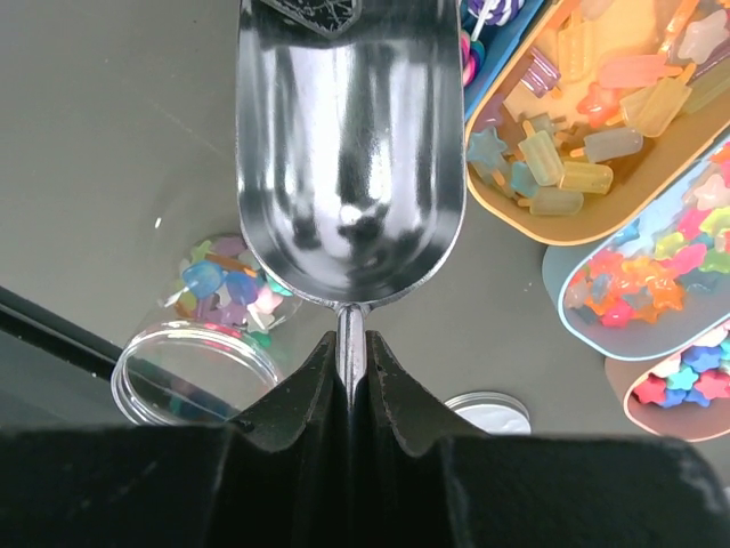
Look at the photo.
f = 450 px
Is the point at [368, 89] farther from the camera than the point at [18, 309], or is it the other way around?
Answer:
the point at [18, 309]
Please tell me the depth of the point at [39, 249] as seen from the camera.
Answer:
around 291 millimeters
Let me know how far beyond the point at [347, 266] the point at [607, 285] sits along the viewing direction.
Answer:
around 173 millimeters
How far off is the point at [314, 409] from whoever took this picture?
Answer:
around 82 millimeters
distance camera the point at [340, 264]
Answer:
around 115 millimeters
